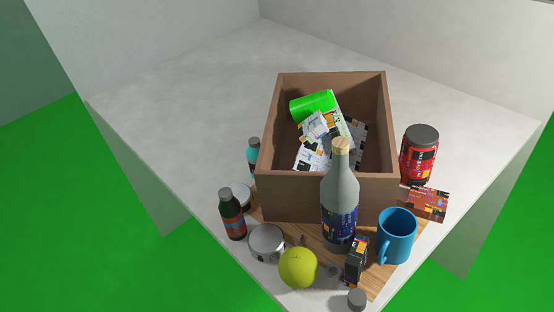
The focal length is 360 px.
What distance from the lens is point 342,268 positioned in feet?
2.532

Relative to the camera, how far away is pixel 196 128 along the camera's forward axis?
1.178 metres

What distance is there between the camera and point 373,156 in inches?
39.20

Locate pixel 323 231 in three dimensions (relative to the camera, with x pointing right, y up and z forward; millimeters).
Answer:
(100, -161, 772)

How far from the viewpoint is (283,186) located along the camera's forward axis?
77.9cm

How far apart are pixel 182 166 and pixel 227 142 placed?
15.4 centimetres

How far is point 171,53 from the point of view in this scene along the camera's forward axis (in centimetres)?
153.7

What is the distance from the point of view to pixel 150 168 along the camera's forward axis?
1068 millimetres

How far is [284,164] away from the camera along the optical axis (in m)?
1.012

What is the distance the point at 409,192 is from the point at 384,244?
0.685ft

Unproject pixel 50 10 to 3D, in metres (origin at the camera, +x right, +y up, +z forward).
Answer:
(-0.739, 0.475, 1.175)

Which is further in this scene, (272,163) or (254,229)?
(272,163)

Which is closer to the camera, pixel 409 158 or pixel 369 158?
pixel 409 158

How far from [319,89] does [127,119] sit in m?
0.683

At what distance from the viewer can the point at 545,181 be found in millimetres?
2026

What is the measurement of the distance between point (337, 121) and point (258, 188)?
10.80 inches

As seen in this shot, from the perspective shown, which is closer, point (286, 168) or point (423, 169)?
point (423, 169)

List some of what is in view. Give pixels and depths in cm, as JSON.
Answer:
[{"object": "jar", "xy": [418, 154], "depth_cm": 82.7}, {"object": "box", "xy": [356, 260], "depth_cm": 68.2}, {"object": "mug", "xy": [396, 226], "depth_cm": 78.8}]
